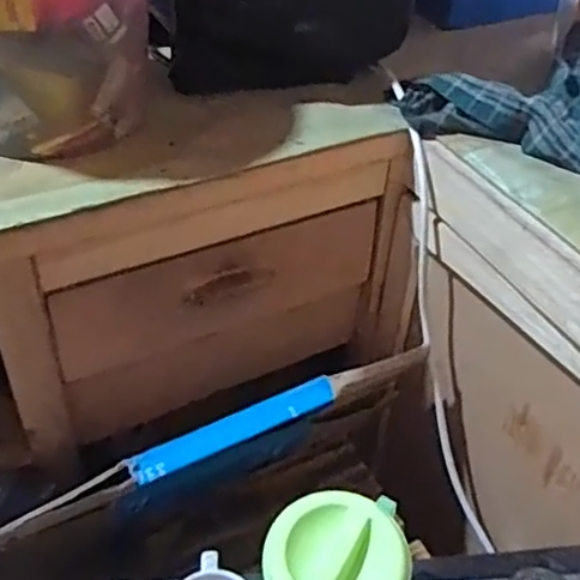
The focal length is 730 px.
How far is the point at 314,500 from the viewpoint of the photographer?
0.597m

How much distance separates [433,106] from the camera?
0.848 m

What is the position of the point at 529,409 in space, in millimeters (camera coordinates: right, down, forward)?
(278, 136, 847)

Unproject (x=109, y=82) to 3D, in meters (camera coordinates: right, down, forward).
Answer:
(-0.188, -0.220, 0.752)

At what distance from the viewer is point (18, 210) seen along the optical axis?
68.9cm

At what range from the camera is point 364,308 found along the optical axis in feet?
3.410

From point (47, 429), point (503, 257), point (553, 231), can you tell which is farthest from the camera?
point (47, 429)

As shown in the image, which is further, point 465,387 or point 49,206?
point 465,387

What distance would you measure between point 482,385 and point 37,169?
0.581m

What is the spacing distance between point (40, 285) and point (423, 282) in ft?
1.503

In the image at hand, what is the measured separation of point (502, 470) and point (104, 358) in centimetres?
50.6

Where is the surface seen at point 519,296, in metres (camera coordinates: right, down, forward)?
(0.247, 0.006, 0.775)

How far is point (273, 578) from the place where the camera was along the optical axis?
1.827 feet

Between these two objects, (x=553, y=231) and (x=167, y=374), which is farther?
(x=167, y=374)

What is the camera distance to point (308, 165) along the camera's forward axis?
79.7 centimetres

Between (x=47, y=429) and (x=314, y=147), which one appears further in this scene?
(x=47, y=429)

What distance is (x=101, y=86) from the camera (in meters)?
0.746

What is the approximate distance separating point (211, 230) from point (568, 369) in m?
0.406

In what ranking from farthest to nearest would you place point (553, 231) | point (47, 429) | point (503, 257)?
point (47, 429) > point (503, 257) > point (553, 231)

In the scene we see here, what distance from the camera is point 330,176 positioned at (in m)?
0.827

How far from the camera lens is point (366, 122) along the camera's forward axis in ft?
2.808

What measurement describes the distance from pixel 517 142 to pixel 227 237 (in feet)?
1.145

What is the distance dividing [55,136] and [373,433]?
2.106 ft
